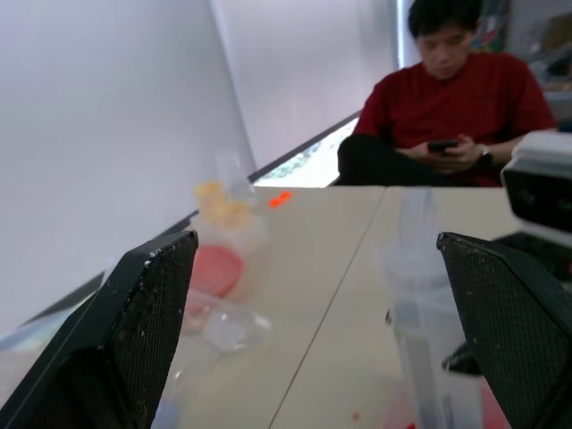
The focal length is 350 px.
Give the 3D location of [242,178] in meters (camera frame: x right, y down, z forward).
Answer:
(-0.092, -0.081, 0.758)

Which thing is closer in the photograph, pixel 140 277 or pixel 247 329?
pixel 140 277

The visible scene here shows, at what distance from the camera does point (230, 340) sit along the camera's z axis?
0.41 m

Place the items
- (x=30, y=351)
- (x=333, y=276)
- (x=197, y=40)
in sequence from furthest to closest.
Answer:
(x=197, y=40) → (x=333, y=276) → (x=30, y=351)

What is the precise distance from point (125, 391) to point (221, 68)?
105.0 centimetres

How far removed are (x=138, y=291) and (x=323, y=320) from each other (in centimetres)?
40.3

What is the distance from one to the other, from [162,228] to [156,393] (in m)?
0.82

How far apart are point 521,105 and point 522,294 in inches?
46.58

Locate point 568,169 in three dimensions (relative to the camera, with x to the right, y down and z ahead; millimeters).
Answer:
(125, -21, 153)

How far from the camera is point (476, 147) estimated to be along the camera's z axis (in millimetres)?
934

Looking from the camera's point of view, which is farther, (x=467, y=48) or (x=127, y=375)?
(x=467, y=48)

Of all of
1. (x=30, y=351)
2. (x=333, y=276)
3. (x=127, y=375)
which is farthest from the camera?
(x=333, y=276)

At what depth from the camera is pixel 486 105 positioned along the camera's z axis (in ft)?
3.40

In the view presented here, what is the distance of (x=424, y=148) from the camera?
3.078 feet

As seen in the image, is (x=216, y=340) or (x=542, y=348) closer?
(x=542, y=348)

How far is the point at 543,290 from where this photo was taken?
66mm

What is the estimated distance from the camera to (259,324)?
0.45 meters

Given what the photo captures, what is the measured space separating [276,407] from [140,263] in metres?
0.33

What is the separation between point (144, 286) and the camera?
0.223 ft

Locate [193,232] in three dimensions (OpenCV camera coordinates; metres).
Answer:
(-0.027, 0.005, 0.103)

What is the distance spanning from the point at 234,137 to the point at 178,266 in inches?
39.79

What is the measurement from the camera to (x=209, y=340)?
0.41m

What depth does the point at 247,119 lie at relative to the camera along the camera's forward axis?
110.3cm
